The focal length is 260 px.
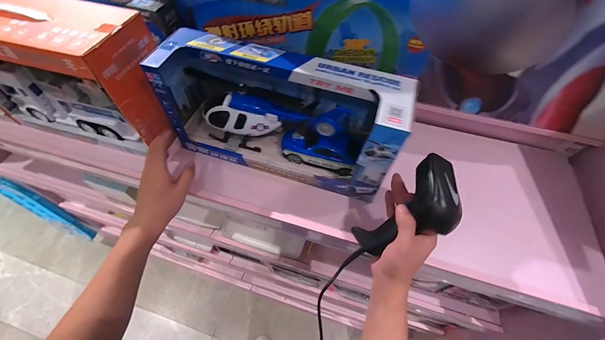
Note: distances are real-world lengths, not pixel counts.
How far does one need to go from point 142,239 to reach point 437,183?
434 mm

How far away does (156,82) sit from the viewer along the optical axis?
0.394 metres

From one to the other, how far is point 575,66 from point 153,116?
713 millimetres

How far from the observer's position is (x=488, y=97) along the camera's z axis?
0.496 meters

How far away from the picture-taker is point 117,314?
0.380 metres

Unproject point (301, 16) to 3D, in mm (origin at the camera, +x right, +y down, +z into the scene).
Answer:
(-1, -235, 397)

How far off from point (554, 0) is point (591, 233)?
1.322 feet

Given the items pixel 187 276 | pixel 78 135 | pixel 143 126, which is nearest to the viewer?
pixel 143 126

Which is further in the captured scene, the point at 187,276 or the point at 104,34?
the point at 187,276

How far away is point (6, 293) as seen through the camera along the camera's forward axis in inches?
57.31

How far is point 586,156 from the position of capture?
532 millimetres

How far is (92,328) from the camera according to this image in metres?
0.359

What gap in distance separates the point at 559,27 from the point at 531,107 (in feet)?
0.476

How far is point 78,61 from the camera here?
1.106 feet

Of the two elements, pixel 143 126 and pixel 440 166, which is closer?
pixel 440 166

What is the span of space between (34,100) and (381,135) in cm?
64.4

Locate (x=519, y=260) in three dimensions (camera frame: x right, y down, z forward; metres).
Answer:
(0.352, 0.147, 0.420)

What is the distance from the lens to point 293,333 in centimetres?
137.7

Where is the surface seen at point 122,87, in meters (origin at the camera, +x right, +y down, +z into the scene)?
(-0.278, -0.128, 0.400)

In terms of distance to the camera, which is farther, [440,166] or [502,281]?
[502,281]

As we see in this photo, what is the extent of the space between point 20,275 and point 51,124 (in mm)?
1641

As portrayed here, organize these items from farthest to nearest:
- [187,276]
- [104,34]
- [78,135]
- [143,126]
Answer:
[187,276] → [78,135] → [143,126] → [104,34]

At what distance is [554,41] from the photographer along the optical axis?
403 millimetres
